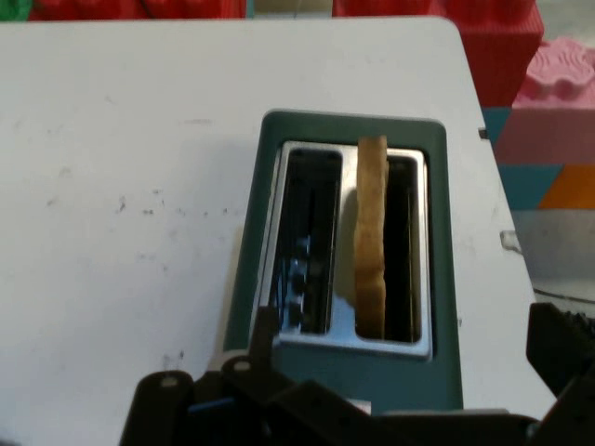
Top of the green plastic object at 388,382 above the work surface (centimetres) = 16.1
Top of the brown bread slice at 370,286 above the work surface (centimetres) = 21.2
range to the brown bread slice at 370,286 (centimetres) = 29.3
